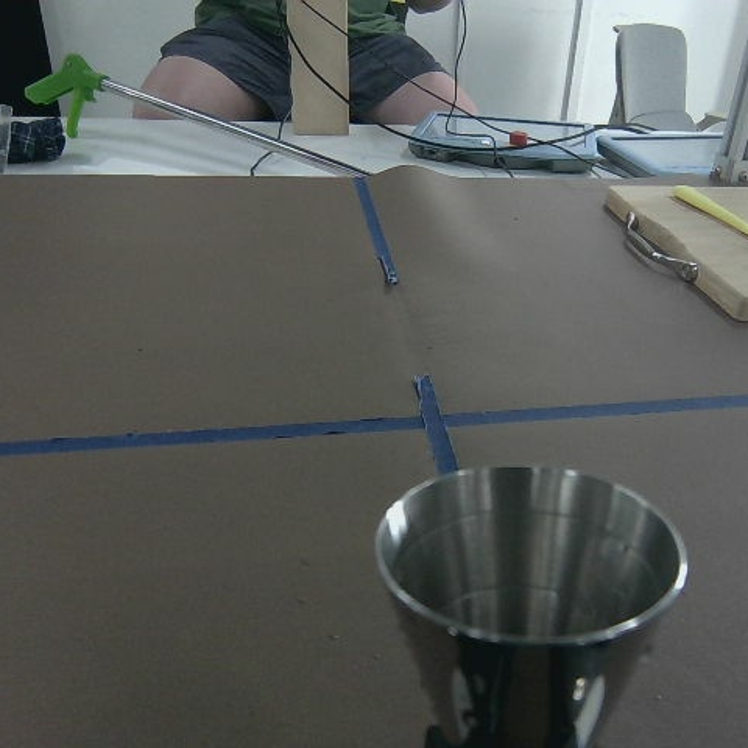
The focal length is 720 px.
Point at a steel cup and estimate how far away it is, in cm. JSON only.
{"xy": [533, 599], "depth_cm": 18.7}
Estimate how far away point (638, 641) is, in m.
0.150
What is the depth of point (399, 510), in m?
0.180
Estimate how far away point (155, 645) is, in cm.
23.0
